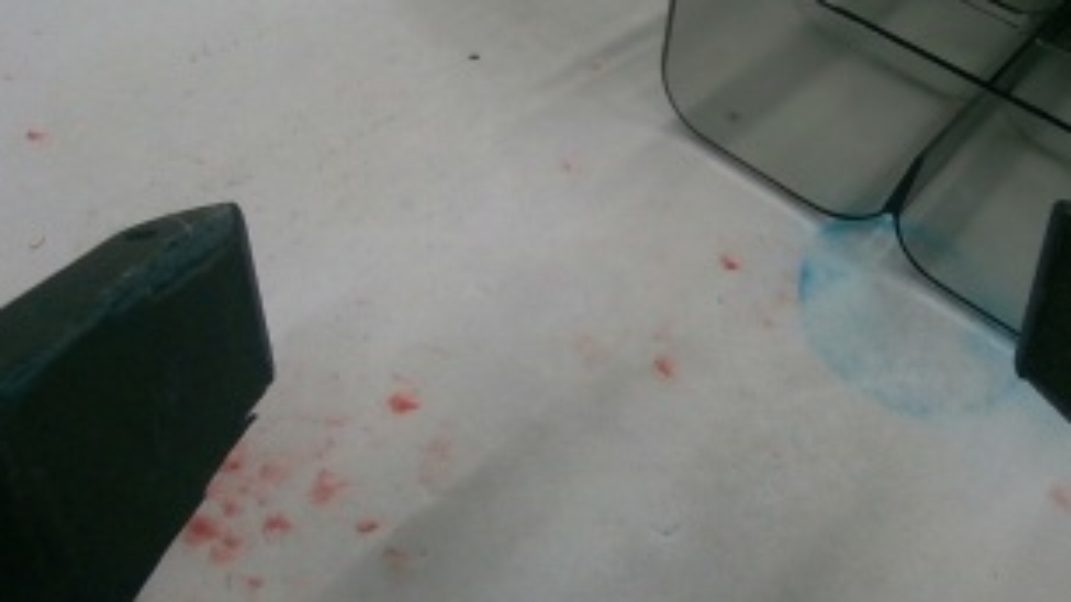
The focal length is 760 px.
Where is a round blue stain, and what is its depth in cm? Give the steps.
Pixel: (897, 337)
Edges: (811, 246), (977, 412)
Size in pixels = sqrt((977 - 811)^2 + (412 - 246)^2) = 235 px
Real size: about 4.5 cm
Depth = focal length * real size / size in pixels = 760 * 4.5 / 235 = 14.6 cm
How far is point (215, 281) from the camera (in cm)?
7.0
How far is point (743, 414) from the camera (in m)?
0.134
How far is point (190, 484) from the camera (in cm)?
6.6
